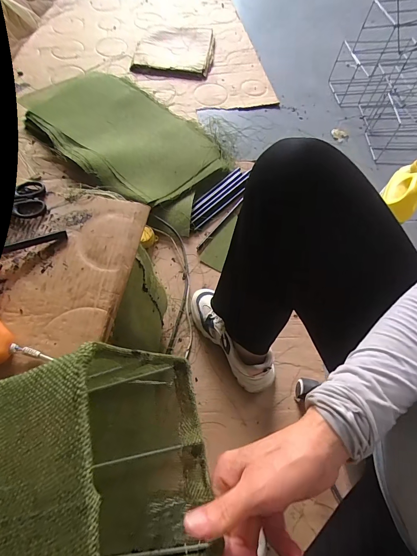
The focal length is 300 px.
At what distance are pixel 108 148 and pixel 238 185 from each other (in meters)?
0.384

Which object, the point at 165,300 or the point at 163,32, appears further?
the point at 163,32

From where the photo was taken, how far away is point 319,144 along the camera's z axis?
33.6 centimetres

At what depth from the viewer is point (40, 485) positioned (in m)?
0.132

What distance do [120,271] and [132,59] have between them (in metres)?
1.062

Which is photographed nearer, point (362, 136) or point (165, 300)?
point (165, 300)

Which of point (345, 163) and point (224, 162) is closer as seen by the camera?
point (345, 163)

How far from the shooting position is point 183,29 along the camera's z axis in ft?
3.762

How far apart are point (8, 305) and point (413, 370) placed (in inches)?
17.57

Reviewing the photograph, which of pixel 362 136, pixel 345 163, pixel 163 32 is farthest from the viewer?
pixel 163 32

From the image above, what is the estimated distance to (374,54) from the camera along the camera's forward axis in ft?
3.195

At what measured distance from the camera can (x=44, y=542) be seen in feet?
0.410

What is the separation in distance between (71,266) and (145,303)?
19.0cm

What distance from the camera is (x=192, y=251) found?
0.806 m

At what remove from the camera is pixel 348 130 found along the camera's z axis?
1016mm

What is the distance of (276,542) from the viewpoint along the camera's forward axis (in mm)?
232

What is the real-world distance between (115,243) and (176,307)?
1.145ft

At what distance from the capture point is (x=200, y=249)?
2.622 feet

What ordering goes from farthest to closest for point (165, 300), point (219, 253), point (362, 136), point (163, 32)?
point (163, 32) → point (362, 136) → point (219, 253) → point (165, 300)

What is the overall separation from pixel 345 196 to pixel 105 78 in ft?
3.378

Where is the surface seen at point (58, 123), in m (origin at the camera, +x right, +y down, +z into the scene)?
(-0.455, -0.469, 0.915)

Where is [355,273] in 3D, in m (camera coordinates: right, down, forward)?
(0.197, -0.007, 0.405)

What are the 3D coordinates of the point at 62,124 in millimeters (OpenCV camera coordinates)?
(-442, -463, 912)
